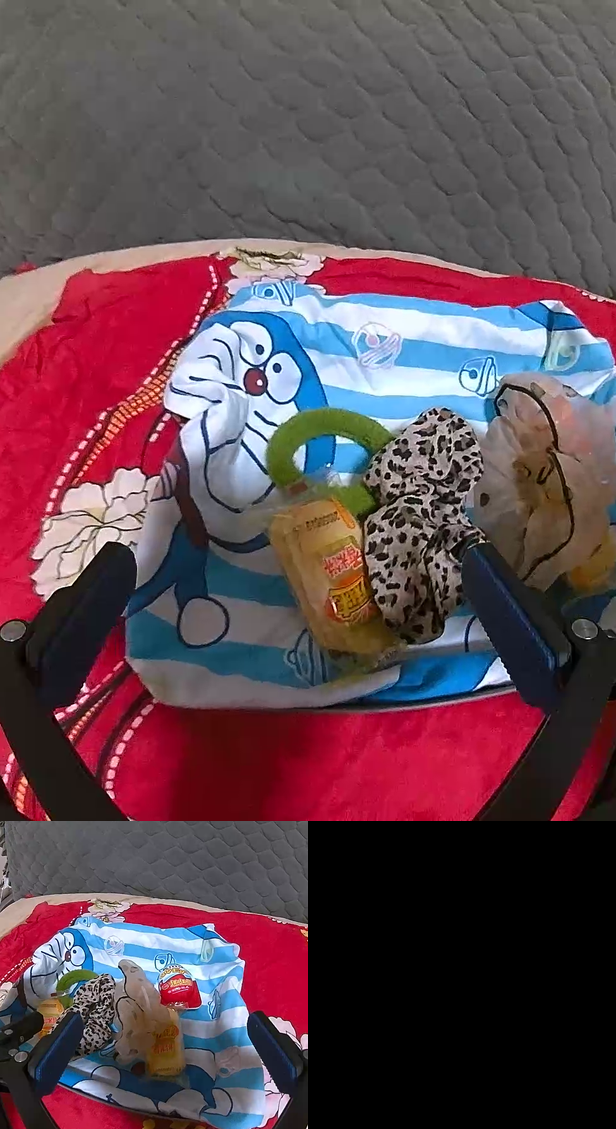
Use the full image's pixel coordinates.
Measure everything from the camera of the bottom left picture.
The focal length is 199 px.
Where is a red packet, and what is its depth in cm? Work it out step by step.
Pixel: (178, 988)
Edges: (171, 963), (183, 1009)
Apparent span = √((183 − 171)² + (1009 − 963)²) = 48 px
Physical span ≈ 6.1 cm
Distance from the camera = focal length × physical span ÷ apparent span = 199 × 6.1 ÷ 48 = 25.3 cm
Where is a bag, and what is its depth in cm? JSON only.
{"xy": [136, 1004], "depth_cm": 18.2}
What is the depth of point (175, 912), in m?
0.43
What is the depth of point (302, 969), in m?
0.28
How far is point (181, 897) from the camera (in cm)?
51.0
